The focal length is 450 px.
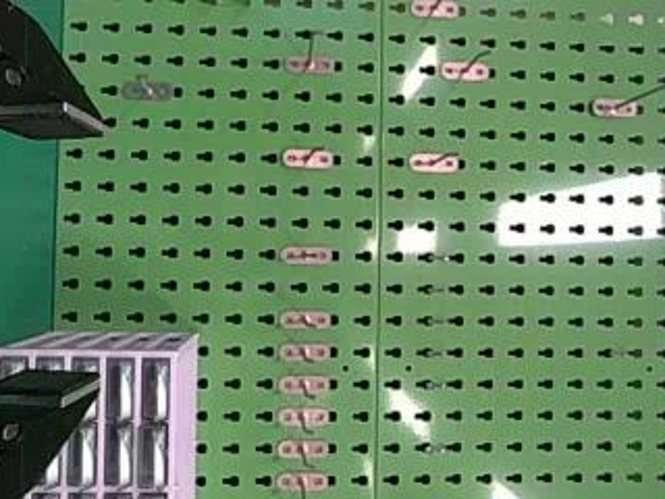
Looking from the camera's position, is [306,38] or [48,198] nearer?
[48,198]

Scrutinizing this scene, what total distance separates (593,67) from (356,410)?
58.3 cm

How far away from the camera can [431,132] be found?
63.7cm

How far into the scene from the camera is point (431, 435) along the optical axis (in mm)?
621

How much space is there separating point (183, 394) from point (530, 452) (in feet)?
1.57

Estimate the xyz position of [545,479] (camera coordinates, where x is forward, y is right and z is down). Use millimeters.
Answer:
(645, 296, 321)

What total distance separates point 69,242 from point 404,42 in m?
0.53

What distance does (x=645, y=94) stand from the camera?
0.65 meters

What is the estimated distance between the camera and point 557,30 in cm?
65.7

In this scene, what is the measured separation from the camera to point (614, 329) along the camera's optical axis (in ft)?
2.16

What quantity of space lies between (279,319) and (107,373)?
220 mm

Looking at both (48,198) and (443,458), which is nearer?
(48,198)

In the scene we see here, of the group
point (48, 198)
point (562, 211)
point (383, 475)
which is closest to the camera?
point (48, 198)

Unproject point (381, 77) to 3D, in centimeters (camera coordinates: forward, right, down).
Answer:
(62.6, 6.6, -23.6)

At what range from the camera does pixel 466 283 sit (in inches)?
24.87

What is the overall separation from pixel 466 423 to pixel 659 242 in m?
0.38

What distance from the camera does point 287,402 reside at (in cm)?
59.7

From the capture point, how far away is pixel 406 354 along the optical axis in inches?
24.36

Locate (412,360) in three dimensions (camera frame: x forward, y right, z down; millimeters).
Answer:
(620, 108, 152)

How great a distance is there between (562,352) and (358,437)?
307 mm

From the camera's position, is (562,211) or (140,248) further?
(562,211)

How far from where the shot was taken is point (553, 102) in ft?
2.14

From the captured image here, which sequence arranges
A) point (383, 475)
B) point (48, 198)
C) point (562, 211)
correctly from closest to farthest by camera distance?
point (48, 198)
point (383, 475)
point (562, 211)
